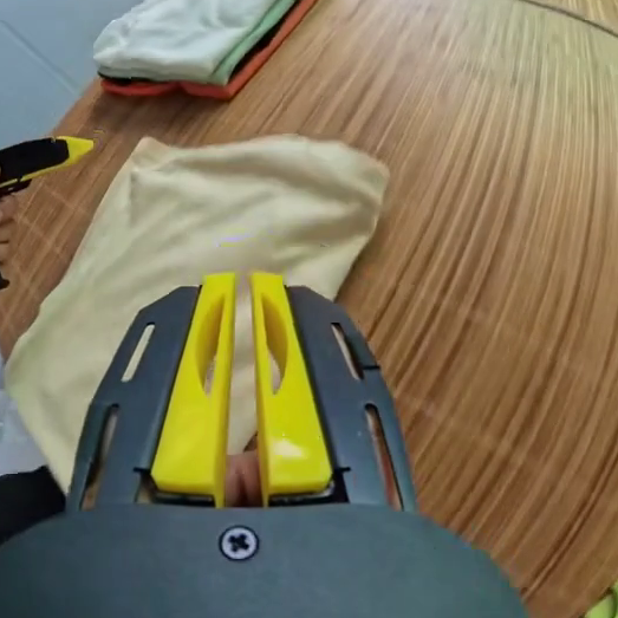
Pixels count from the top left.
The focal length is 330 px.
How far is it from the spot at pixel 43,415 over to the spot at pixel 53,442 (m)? 0.046 m
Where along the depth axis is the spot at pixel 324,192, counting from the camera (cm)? 28.9 cm
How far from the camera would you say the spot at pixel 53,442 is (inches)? 12.2 in
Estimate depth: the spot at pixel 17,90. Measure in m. 0.817 m
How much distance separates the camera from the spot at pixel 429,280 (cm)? 28.8 cm
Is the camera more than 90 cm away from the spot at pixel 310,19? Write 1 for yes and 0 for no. 0
